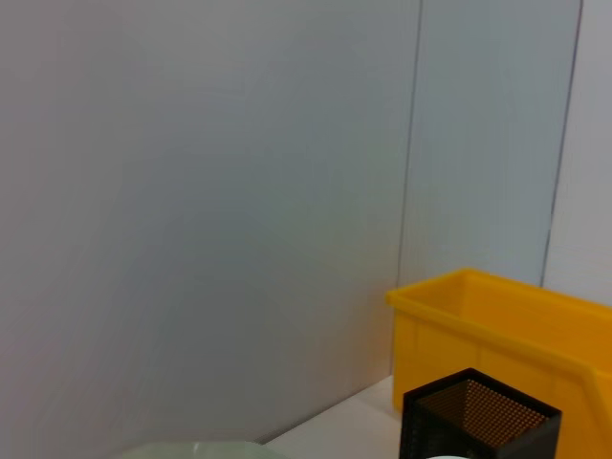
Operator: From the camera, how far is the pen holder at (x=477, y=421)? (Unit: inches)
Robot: I'd estimate 16.8 inches.
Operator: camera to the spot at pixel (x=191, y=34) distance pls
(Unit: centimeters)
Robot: About 38.5 centimeters from the camera.
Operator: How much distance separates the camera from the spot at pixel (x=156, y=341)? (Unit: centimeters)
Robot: Approximately 41.4 centimeters.
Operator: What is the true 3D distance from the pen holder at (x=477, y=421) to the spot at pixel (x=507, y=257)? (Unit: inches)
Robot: Looks like 17.4 inches.
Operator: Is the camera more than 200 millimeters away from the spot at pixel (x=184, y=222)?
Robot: yes
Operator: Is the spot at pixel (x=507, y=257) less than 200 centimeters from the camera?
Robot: yes
